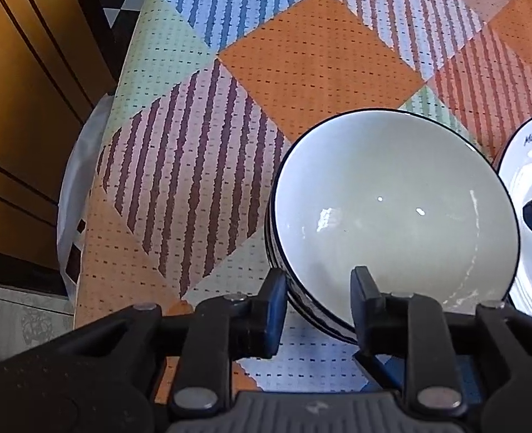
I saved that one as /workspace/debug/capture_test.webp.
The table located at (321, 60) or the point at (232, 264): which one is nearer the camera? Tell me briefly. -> The point at (232, 264) sits closer.
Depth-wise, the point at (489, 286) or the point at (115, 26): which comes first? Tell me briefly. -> The closer one is the point at (489, 286).
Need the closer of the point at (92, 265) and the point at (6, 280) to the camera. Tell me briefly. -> Looks like the point at (92, 265).
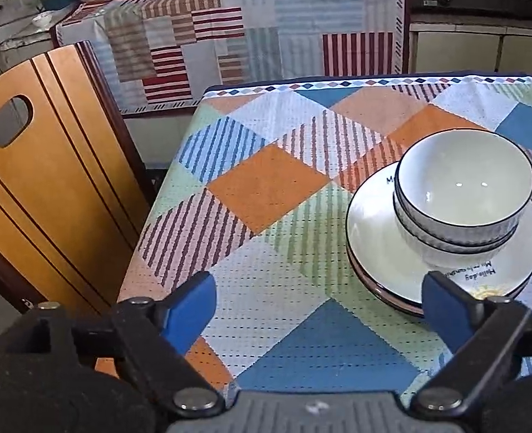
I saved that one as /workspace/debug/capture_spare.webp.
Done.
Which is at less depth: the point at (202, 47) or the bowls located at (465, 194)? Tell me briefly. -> Pretty sure it's the bowls located at (465, 194).
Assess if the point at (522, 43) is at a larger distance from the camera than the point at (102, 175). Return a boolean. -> True
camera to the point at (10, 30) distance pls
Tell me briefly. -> Its depth is about 168.3 centimetres.
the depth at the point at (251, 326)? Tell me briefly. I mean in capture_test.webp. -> Roughly 10.6 centimetres.
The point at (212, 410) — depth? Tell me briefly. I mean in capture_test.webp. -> Maybe 6.1 centimetres.
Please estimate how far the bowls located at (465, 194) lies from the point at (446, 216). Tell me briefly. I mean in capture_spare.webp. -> It's about 2.9 centimetres.
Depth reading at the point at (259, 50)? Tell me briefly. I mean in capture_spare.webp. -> Approximately 141.5 centimetres.
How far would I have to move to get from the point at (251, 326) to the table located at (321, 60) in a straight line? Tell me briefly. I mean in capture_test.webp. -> 25.9 centimetres or so.
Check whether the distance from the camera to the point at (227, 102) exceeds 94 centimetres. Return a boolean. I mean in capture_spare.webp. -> False
